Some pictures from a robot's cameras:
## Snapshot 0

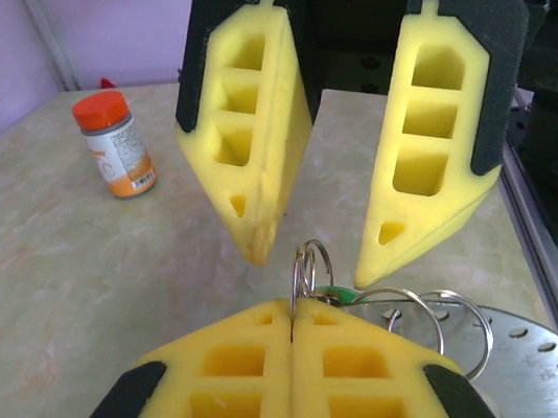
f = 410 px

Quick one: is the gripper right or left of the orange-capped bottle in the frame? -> right
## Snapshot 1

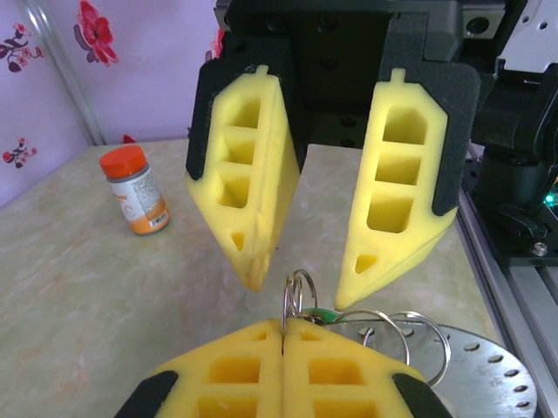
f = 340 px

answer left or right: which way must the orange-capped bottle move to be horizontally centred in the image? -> right
